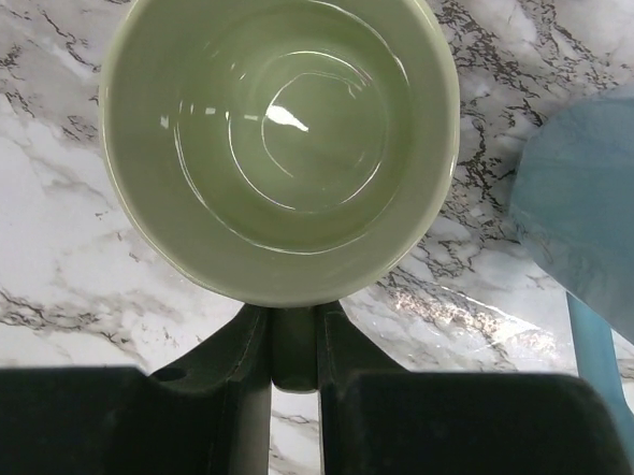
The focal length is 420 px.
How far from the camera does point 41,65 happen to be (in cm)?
18.4

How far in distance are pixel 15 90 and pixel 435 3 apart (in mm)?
187

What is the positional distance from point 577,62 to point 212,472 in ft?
0.657

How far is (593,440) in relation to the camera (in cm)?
3.0

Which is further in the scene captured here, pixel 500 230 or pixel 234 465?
pixel 500 230

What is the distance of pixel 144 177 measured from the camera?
0.113m

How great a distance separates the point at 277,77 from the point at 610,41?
13.8cm

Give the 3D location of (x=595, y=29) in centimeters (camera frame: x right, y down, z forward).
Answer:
(11.4, -8.5, 17.2)

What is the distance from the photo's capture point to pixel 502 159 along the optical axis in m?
0.187

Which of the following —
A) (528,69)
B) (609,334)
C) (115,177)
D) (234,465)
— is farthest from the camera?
(528,69)

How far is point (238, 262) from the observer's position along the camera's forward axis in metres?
0.125

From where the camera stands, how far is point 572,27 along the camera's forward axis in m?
0.172

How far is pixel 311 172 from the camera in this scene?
18.2cm

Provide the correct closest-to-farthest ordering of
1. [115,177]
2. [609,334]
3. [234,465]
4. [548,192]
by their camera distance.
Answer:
[234,465] < [115,177] < [548,192] < [609,334]

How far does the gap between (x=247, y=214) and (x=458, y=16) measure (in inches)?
4.68

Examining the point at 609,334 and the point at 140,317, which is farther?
the point at 140,317

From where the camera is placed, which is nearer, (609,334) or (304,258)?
(304,258)

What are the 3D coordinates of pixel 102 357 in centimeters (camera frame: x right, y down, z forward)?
(-11.5, 6.4, 22.3)

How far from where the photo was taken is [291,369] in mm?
121

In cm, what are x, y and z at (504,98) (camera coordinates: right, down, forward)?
(8.0, -6.0, 18.0)

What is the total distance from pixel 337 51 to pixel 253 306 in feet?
0.332

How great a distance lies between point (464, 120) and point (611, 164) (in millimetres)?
87

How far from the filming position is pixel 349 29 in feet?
0.432
